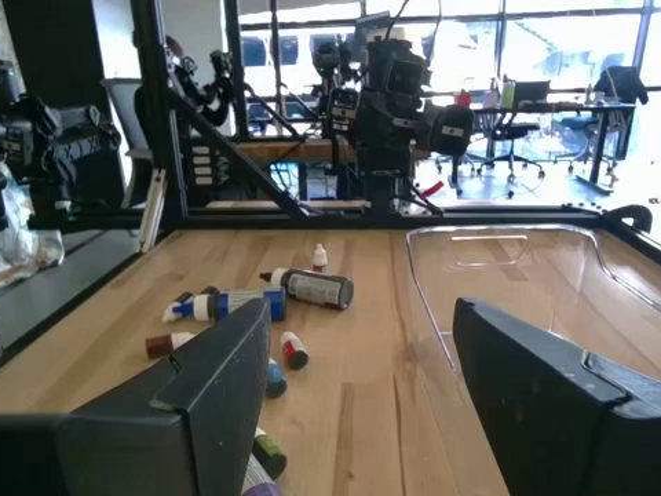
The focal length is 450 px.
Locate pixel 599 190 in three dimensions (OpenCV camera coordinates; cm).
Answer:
(200.6, -42.6, 331.9)

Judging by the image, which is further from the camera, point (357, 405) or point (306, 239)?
point (306, 239)

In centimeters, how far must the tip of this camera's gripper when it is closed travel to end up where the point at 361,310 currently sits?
38.9

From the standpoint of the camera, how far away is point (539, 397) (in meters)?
0.073

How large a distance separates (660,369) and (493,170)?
136.21 inches

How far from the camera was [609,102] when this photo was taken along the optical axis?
3.428 m

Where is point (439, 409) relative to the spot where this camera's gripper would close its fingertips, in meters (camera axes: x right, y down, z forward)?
(0.074, 0.107, 0.237)

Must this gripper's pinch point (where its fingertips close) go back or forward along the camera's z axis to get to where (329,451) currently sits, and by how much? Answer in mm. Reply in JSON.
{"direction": "forward", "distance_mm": 202}

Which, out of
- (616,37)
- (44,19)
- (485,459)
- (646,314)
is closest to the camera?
(485,459)

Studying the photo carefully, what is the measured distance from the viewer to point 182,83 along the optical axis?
31.12 inches

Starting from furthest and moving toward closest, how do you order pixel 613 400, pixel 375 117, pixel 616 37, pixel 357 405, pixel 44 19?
pixel 616 37 > pixel 44 19 > pixel 375 117 > pixel 357 405 > pixel 613 400

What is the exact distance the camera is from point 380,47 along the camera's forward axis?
1.936 ft

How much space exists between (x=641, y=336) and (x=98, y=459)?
0.511m

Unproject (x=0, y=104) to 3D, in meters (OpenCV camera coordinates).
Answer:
(-0.505, -0.220, 0.680)

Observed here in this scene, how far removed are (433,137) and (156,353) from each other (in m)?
0.405

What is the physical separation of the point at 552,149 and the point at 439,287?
355.3 cm

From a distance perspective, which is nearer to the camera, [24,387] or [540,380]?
[540,380]

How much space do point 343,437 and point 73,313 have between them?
1.178 feet

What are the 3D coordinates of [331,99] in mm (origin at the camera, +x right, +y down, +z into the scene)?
(1, -192, 581)

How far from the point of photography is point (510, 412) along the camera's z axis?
0.269 ft

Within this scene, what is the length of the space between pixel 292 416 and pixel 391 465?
85mm

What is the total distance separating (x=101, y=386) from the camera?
0.383 metres

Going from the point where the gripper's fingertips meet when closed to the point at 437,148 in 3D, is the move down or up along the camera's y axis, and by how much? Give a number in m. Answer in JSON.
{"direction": "up", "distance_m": 0.145}

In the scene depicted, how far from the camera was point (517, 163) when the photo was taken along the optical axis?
12.048 feet

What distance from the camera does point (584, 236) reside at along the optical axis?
69.9 centimetres

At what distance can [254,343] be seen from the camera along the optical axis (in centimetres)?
8.8

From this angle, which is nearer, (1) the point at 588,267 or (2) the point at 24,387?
(2) the point at 24,387
